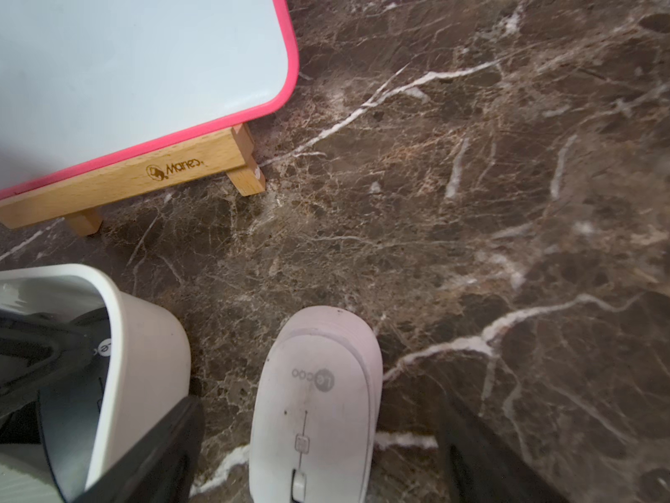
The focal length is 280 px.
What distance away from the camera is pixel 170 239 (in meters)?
0.213

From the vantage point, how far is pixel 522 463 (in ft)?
0.226

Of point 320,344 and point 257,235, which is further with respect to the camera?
point 257,235

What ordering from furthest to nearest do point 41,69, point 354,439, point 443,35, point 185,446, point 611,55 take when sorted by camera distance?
1. point 443,35
2. point 611,55
3. point 41,69
4. point 354,439
5. point 185,446

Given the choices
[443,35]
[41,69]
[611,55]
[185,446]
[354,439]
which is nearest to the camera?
[185,446]

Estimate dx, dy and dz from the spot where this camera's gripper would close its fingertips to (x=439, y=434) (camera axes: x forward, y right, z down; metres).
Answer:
(0.002, 0.041, 0.006)

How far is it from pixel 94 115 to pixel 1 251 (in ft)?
0.718

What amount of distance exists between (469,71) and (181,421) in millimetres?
250

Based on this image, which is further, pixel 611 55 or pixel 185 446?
pixel 611 55

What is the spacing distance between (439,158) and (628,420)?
149 millimetres

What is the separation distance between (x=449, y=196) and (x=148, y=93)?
186mm

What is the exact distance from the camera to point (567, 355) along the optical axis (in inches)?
5.57

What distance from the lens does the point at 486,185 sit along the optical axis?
0.177 metres

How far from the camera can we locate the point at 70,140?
16.9 cm

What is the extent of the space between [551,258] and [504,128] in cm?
8.2

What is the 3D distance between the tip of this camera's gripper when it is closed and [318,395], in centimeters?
3.3

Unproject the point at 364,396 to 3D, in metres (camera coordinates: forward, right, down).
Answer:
(0.126, 0.012, 0.060)

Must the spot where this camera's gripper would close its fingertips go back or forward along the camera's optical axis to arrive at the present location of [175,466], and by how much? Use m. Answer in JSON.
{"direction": "back", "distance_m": 0.018}

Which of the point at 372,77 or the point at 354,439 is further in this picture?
the point at 372,77

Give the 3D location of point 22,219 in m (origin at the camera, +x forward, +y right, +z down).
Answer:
(0.182, -0.220, -0.021)

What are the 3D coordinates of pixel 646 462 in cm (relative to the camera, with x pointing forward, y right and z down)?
(12.5, 12.7, 8.1)

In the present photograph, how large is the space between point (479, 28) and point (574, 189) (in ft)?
0.442

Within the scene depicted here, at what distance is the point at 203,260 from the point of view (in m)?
0.200

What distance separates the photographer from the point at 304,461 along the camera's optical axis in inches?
4.85

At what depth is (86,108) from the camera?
15.7 centimetres

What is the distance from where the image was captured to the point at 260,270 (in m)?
0.188

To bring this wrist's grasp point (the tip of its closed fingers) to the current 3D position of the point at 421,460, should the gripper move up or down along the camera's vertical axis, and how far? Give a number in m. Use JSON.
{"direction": "down", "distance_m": 0.042}
